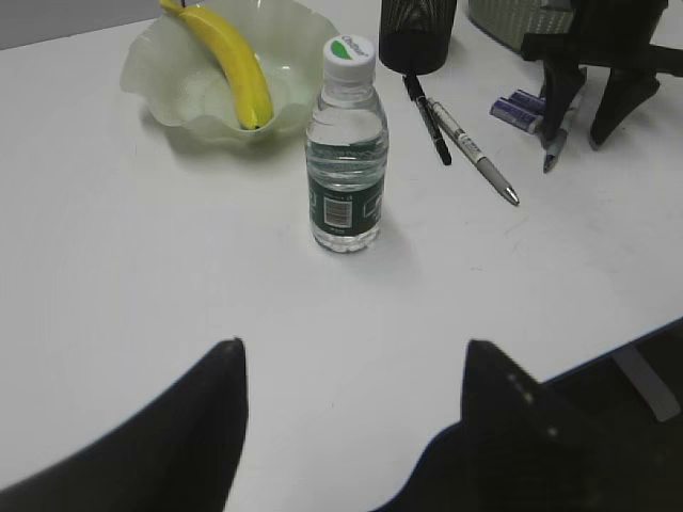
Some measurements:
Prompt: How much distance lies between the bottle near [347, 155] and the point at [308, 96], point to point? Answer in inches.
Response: approximately 8.8 in

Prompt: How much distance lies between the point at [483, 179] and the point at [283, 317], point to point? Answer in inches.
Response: approximately 8.8 in

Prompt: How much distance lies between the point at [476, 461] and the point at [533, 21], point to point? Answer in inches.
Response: approximately 21.6 in

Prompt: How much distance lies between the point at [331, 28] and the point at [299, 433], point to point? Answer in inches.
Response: approximately 15.5 in

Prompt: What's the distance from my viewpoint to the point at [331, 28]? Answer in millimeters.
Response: approximately 537 mm

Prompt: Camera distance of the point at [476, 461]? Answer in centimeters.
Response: approximately 10.8 cm

